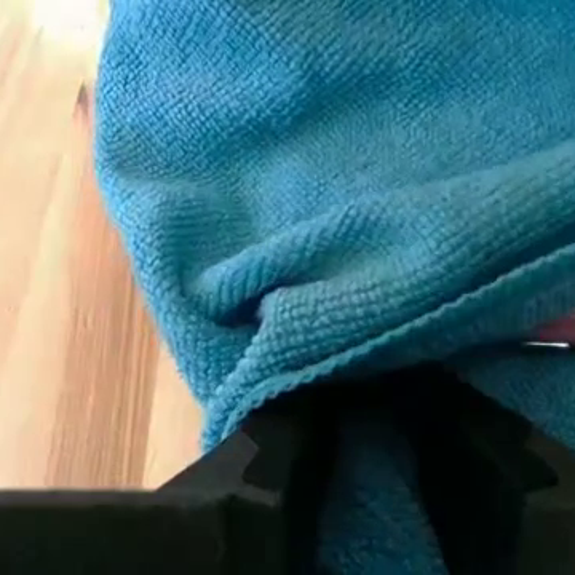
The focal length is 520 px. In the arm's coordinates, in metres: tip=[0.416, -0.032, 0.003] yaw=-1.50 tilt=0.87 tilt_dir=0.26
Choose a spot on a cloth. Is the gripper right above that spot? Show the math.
Cloth: pixel (368, 452)
Where the gripper would land: (368, 382)
Offset right in the picture ≈ 0.000 m
Offset up in the picture ≈ -0.016 m
Picture right, in the arm's axes = (cos(yaw), sin(yaw)) = (cos(-1.50), sin(-1.50)) = (0.071, -0.997)
Picture up, in the arm's axes = (-sin(yaw), cos(yaw)) = (0.997, 0.071)
Move = offset right × picture right + offset up × picture up = 0.000 × (0.071, -0.997) + (-0.016) × (0.997, 0.071) = (-0.016, -0.001) m
Target = tip + move = (0.416, -0.032) + (-0.016, -0.001) = (0.400, -0.033) m
Distance to move = √((-0.016)² + (-0.001)²) = 0.016 m
Lined up (within 0.02 m)? 0.016 < 0.02, so yes
